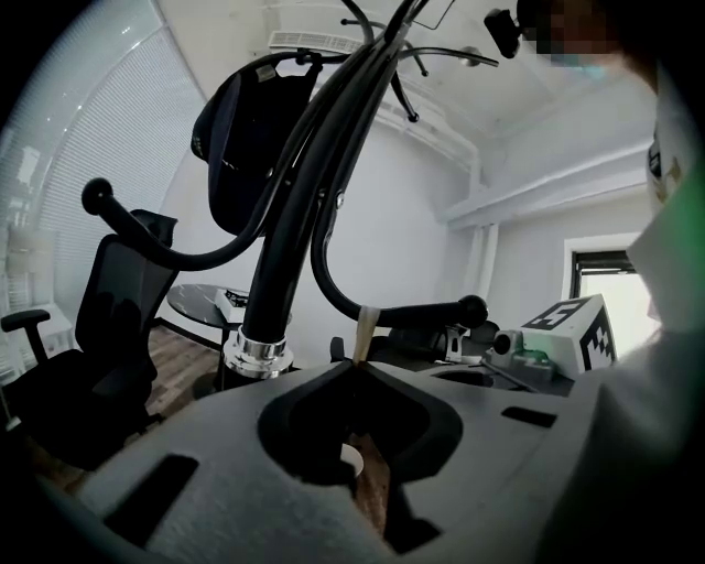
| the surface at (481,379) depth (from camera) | 0.108 m. |
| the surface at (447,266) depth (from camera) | 1.746 m. |
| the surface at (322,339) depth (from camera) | 1.519 m. |
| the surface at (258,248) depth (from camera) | 1.418 m. |
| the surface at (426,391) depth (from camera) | 0.064 m. |
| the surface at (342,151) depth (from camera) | 0.107 m. |
